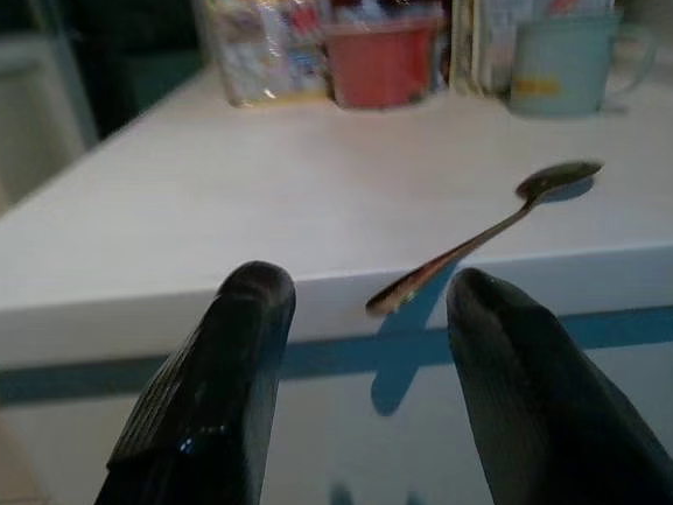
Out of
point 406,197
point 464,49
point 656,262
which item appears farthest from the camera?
point 464,49

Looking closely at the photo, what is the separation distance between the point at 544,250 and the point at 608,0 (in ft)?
1.374

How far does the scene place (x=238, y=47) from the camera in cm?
57.4

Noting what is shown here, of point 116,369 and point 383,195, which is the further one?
point 383,195

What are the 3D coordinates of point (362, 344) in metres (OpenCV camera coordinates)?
(0.014, 0.050, 0.261)

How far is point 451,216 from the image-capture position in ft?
0.866

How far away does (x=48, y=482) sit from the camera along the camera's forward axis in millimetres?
308

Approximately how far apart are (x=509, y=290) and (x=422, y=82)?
47.4 cm

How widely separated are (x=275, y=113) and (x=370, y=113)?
11.6 cm

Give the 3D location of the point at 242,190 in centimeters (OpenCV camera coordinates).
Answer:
(-6.6, -4.4, 33.4)

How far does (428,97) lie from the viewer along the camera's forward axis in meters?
0.539

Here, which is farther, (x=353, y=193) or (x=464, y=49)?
(x=464, y=49)

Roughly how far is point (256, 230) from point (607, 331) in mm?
205

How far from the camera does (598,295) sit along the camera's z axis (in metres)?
0.243

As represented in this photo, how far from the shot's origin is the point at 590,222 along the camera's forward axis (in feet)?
0.805

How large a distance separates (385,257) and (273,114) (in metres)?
0.366

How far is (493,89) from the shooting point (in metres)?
0.525

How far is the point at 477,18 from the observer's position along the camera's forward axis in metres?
0.501

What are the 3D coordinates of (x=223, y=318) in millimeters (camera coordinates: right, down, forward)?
(-18, 11, 77)

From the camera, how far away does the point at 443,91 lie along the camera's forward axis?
0.569 m

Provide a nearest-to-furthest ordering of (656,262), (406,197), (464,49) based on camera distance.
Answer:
1. (656,262)
2. (406,197)
3. (464,49)

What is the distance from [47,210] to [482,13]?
0.451 m

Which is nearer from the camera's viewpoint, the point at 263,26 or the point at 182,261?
the point at 182,261
